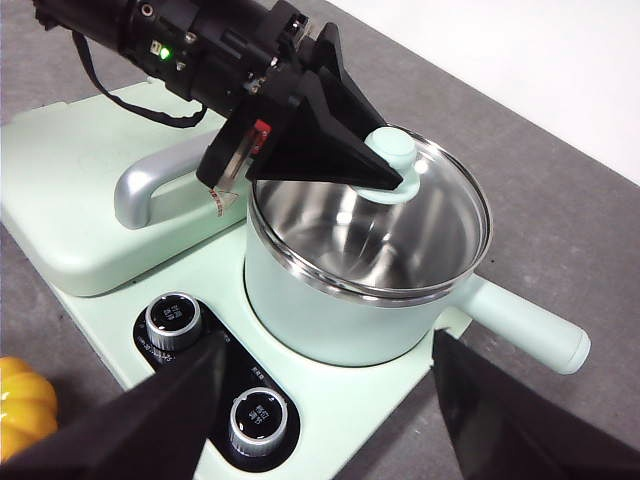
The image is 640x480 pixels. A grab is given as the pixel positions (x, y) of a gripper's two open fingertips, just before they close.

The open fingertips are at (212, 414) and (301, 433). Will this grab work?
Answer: Yes

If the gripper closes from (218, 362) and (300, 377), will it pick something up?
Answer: No

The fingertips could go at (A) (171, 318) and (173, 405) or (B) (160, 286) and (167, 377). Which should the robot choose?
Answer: B

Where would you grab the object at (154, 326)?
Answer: [[174, 368], [181, 289]]

